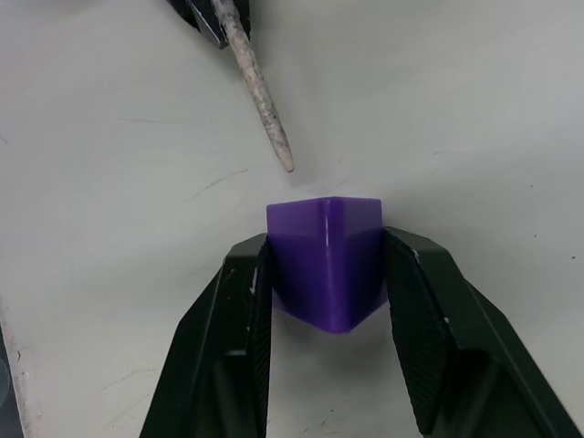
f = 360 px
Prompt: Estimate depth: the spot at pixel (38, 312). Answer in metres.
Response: 0.102 metres or so.

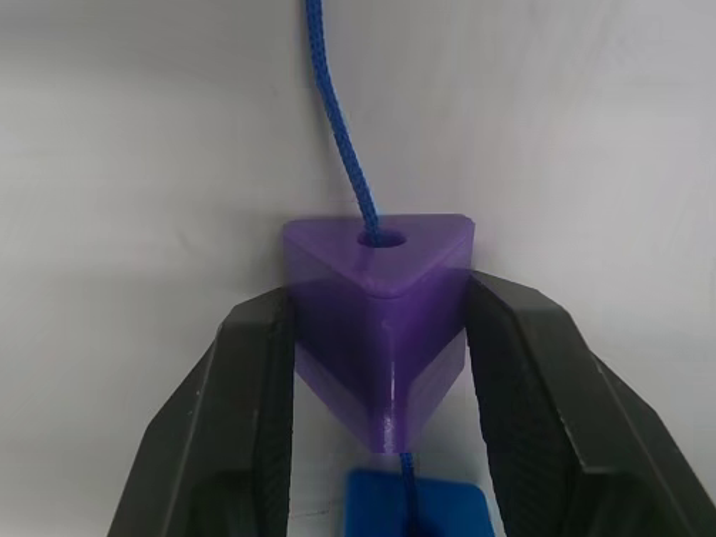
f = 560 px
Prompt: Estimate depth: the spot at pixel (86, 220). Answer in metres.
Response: 0.097 metres or so.

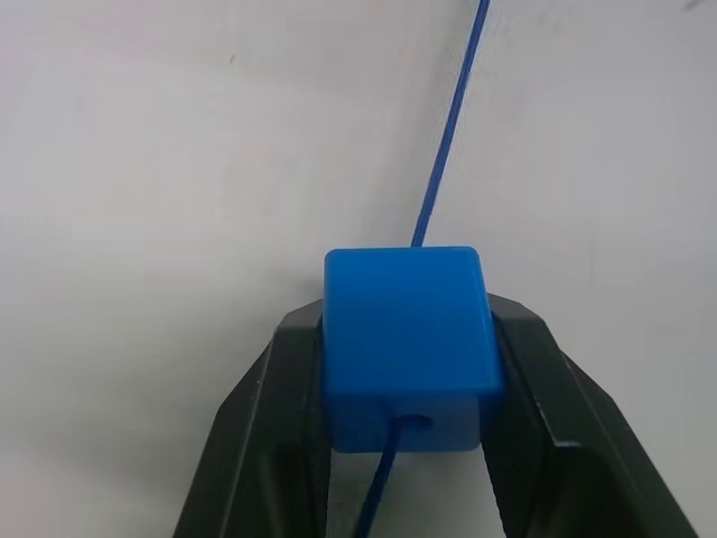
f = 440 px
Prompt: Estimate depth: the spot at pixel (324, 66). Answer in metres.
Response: 0.138 metres or so.

